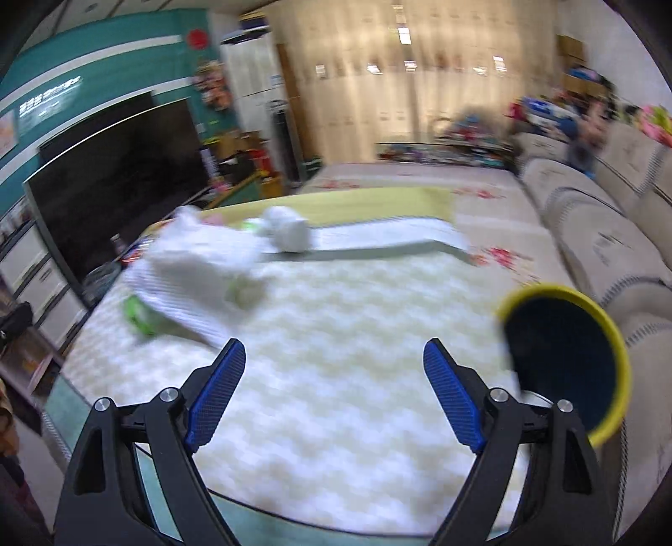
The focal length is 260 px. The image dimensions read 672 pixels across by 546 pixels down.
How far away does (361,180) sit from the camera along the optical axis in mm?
1963

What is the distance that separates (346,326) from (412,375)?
0.08 m

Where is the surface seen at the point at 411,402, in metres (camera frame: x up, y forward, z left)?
(-0.095, 0.170, -0.058)

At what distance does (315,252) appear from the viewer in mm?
336

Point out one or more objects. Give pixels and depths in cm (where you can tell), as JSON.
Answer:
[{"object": "yellow-rimmed dark bin", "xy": [566, 357]}, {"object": "towel", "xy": [197, 269], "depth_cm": 22.5}, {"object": "bottle", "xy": [140, 316], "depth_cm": 24.5}, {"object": "white wad", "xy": [290, 233], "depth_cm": 32.1}]

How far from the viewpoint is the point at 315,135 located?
260.1cm

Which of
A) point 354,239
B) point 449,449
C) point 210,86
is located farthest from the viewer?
point 210,86

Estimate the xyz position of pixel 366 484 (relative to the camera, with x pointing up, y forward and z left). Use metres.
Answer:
(-0.139, 0.128, -0.022)

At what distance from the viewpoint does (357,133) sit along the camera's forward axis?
250.3 centimetres

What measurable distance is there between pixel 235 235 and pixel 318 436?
8.66 inches

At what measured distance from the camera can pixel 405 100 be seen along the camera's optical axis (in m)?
2.16

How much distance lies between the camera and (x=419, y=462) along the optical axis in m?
0.13

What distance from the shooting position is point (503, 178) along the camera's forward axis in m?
1.66

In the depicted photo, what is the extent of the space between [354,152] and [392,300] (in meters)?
2.77

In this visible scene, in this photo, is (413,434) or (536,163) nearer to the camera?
(413,434)

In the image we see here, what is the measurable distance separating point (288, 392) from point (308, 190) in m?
1.95

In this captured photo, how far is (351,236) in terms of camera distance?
34.4 cm

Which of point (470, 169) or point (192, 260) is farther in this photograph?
point (470, 169)
